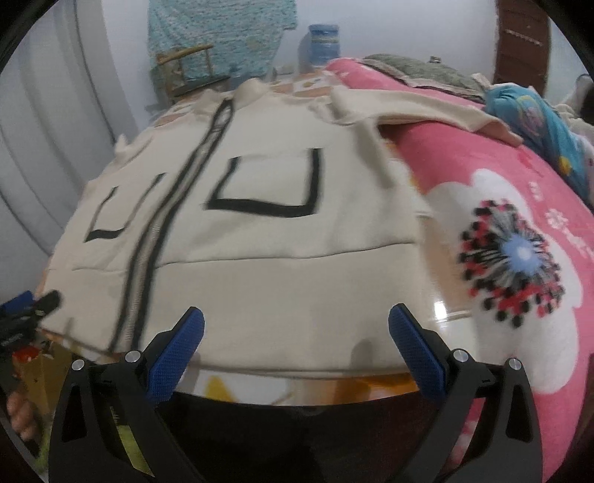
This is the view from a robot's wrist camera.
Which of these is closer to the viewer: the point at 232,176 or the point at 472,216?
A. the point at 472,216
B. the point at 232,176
A
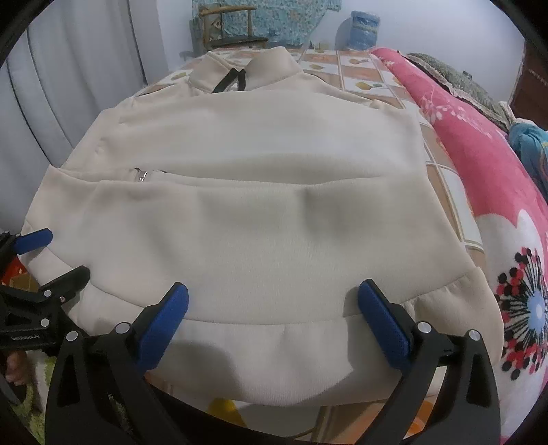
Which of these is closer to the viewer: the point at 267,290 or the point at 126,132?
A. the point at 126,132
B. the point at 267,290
B
